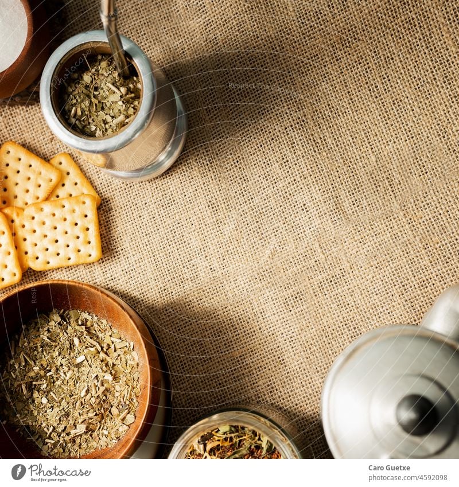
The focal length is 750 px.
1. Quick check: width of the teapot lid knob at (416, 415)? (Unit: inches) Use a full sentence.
The teapot lid knob at (416, 415) measures 1.0 inches across.
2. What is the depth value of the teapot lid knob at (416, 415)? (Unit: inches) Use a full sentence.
The teapot lid knob at (416, 415) has a depth from the camera of 16.6 inches.
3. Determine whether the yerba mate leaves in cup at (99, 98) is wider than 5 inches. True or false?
false
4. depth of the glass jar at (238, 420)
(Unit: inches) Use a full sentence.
The z-distance from the camera to the glass jar at (238, 420) is 19.7 inches.
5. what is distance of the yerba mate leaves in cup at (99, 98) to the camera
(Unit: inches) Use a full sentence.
In camera coordinates, the yerba mate leaves in cup at (99, 98) has a depth of 20.4 inches.
